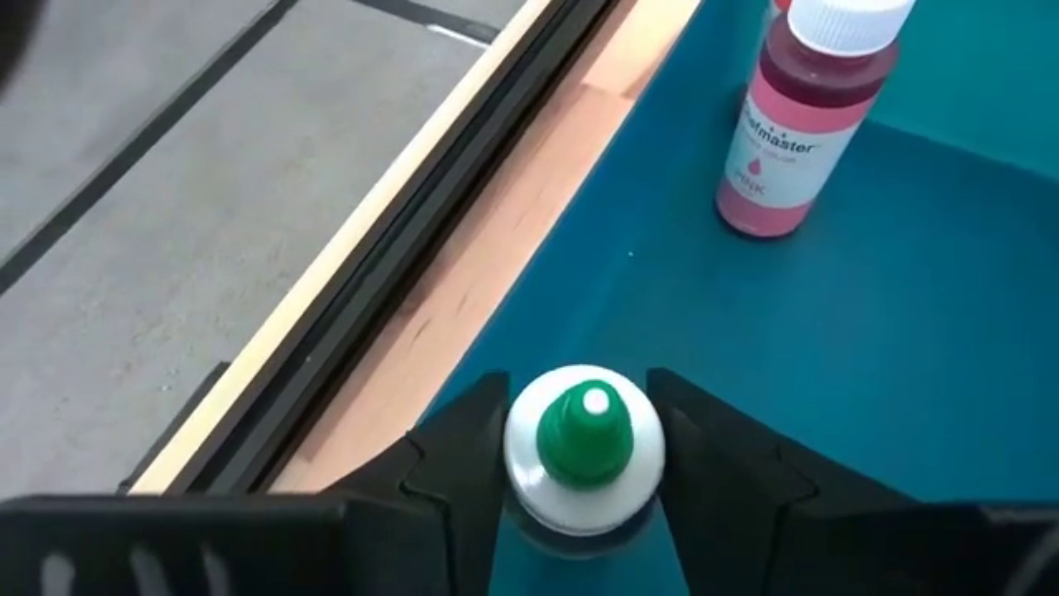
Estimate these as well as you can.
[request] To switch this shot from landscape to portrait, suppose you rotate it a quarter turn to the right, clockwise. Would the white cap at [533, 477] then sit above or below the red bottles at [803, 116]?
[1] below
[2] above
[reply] 2
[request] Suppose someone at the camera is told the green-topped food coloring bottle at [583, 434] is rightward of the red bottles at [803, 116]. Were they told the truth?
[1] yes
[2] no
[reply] 2
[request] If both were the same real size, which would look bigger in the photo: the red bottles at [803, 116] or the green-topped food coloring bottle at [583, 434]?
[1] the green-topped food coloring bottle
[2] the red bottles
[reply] 1
